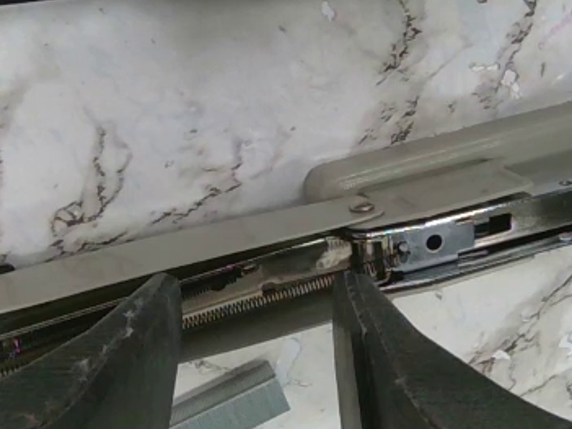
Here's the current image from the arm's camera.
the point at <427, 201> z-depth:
16.5cm
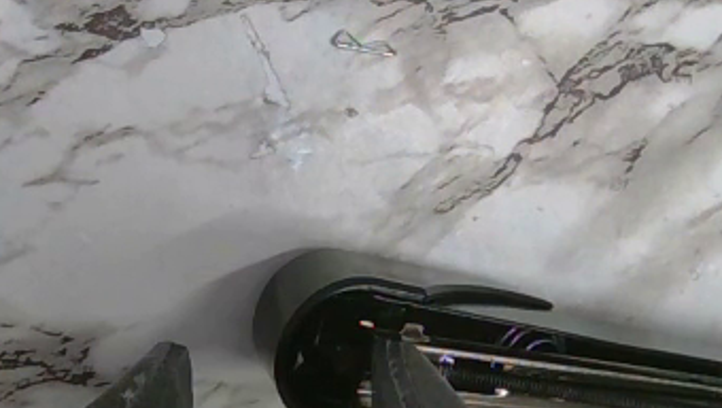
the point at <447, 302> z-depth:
17.0cm
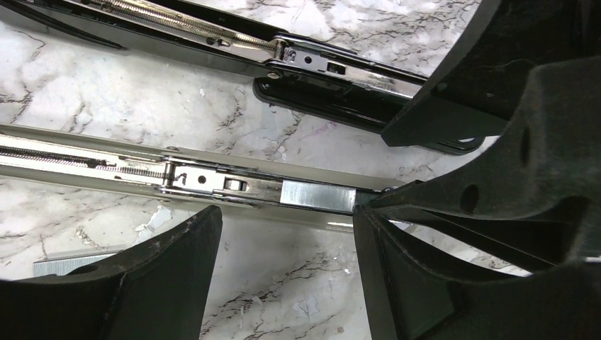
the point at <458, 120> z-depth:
13.9cm
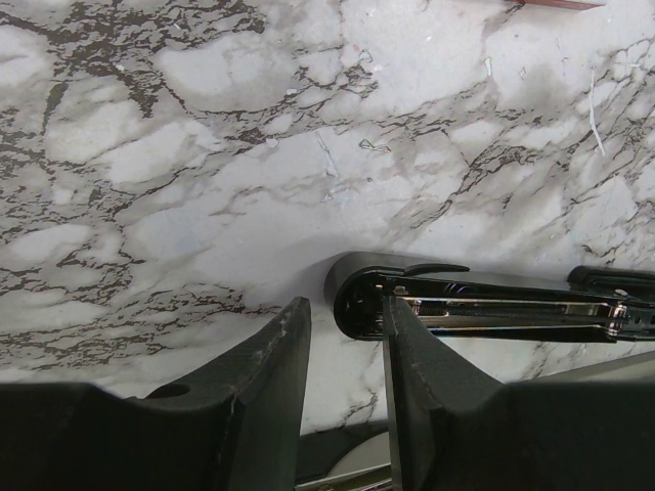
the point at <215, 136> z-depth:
14.4cm
